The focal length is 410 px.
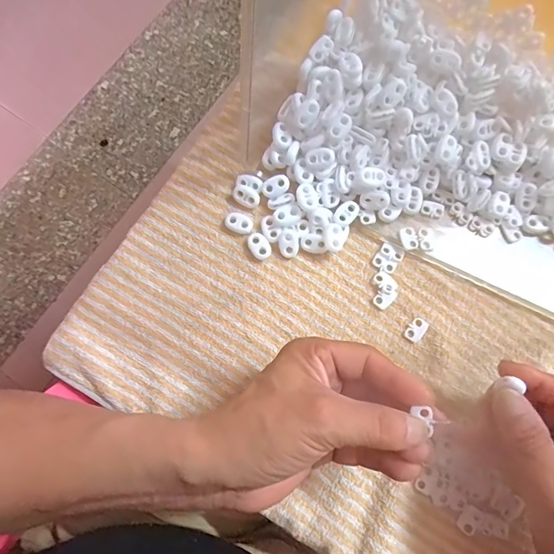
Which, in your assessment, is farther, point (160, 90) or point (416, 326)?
point (160, 90)

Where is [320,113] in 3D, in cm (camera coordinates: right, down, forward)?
(3.3, -12.4, 31.0)

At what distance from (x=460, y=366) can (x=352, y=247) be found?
0.398 feet

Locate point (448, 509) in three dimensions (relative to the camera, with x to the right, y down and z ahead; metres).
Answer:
(0.120, 0.163, 0.285)

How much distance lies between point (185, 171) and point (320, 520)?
0.28m

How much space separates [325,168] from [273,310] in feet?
0.39

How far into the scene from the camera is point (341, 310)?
31.7 centimetres

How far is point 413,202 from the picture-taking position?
32.1 cm

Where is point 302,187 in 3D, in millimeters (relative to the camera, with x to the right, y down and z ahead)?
(20, -69, 316)

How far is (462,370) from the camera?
1.010 ft

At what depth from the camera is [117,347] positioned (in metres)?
0.31

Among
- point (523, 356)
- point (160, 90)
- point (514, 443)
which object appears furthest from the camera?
point (160, 90)

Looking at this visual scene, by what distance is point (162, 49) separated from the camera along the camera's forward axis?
975mm

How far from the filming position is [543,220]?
323mm

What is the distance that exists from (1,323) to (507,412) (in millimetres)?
880

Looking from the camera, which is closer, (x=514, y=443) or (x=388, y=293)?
(x=514, y=443)

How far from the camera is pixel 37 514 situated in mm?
234

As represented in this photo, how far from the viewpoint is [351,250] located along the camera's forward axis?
12.87 inches

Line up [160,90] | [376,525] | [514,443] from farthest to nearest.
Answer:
[160,90] > [376,525] > [514,443]

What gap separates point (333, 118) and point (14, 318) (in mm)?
785

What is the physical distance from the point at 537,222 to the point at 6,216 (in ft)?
3.12

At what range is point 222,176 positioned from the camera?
34.2 centimetres
